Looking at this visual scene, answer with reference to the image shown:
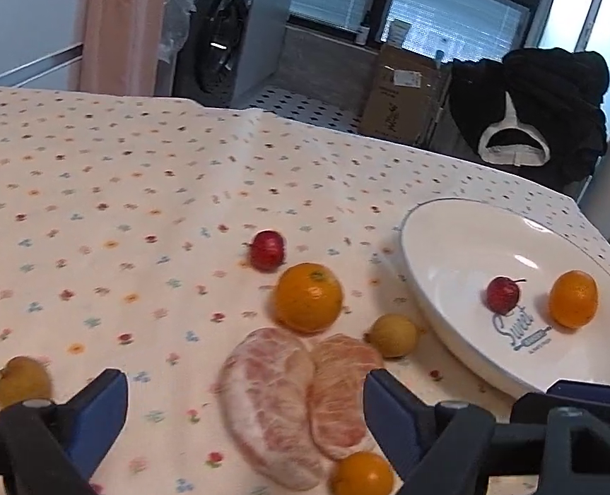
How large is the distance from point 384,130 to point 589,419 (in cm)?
258.0

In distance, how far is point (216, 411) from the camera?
9.28 inches

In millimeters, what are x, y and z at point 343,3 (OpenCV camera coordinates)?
(240, -1349, 2691)

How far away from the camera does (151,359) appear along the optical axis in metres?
0.246

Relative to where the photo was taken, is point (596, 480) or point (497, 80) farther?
point (497, 80)

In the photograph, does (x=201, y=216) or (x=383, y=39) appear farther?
(x=383, y=39)

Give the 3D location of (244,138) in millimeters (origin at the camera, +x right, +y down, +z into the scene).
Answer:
(-54, -99, 471)

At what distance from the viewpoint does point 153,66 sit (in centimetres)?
127.4

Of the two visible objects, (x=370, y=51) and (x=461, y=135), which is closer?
(x=461, y=135)

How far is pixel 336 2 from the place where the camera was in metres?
2.696

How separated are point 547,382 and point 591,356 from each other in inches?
2.44

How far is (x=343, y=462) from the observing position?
21.7 centimetres

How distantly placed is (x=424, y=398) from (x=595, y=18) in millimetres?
1954

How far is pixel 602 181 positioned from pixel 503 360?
1197 mm

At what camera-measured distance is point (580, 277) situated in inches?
13.76

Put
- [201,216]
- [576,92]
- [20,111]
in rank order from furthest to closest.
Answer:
[576,92], [20,111], [201,216]

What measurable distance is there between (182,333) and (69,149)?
0.711ft

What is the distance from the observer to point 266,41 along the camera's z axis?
2456 mm

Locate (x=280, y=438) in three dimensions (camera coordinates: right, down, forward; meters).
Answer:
(-0.009, 0.082, 0.216)

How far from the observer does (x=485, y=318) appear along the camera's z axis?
346 millimetres

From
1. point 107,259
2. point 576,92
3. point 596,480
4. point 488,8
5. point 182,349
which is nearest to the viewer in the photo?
point 596,480

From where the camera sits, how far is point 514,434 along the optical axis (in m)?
0.090

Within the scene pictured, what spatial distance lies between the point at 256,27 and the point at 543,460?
7.972 ft
